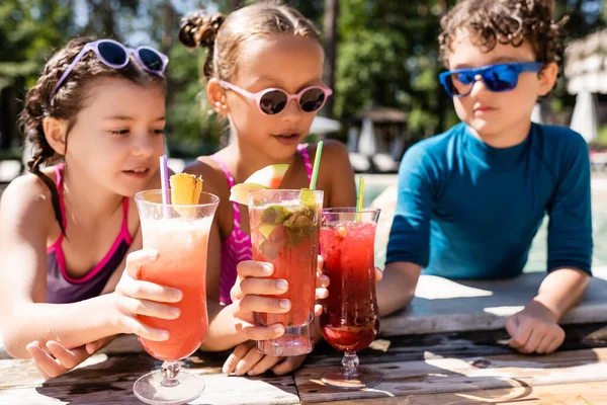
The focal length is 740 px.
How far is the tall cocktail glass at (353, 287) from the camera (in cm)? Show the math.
Edge pixels: (349, 208), (350, 388)
True span ~ 20.2 cm
Span in pixels = sqrt((350 - 349)**2 + (388 - 208)**2) = 180 px
Depth = focal length * true span / span in pixels = 740 * 20.2 / 180 = 83.0 cm
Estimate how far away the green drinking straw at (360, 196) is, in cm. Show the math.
Edge pixels: (362, 176), (358, 221)
True span ~ 5.0 cm
Span in pixels = sqrt((362 - 358)**2 + (221 - 176)**2) = 45 px
Depth = focal length * true span / span in pixels = 740 * 5.0 / 45 = 82.2 cm
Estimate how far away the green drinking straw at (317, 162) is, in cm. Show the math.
Edge pixels: (320, 140), (311, 190)
True span ~ 5.4 cm
Span in pixels = sqrt((320 - 311)**2 + (190 - 140)**2) = 51 px
Depth = focal length * true span / span in pixels = 740 * 5.4 / 51 = 78.4 cm
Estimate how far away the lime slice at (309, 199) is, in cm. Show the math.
Edge pixels: (308, 188), (308, 207)
True span ~ 1.9 cm
Span in pixels = 207 - 188 = 19 px
Depth = focal length * true span / span in pixels = 740 * 1.9 / 19 = 74.0 cm
